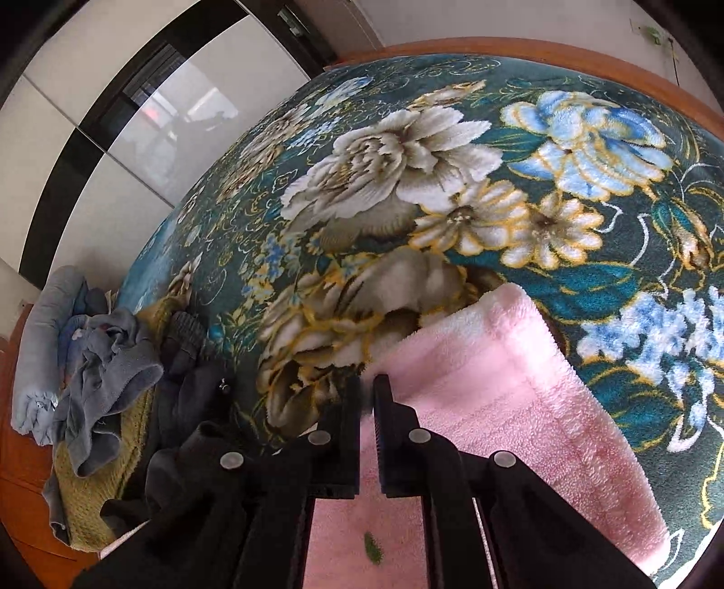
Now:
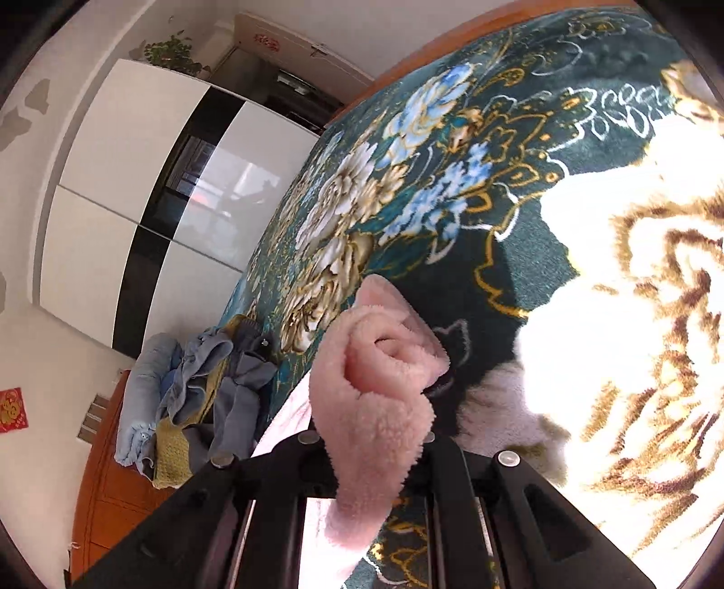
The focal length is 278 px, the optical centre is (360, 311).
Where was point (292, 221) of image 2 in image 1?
[269, 166]
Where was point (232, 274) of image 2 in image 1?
[161, 206]
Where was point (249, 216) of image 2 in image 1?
[198, 143]
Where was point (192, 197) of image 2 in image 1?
[142, 108]
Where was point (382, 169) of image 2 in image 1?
[533, 179]
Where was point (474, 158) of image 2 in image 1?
[717, 313]
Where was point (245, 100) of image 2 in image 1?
[247, 13]
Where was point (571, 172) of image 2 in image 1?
out of view
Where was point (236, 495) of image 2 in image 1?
on the gripper
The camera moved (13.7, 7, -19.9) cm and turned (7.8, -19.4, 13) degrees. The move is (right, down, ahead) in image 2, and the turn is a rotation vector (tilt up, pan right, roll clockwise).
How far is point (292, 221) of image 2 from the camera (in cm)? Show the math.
In image 1: (269, 166)
Lens distortion: too large to triangulate
Depth ≈ 75.6 cm
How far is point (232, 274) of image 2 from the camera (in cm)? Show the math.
In image 1: (161, 206)
Lens distortion: too large to triangulate
Depth ≈ 174.9 cm
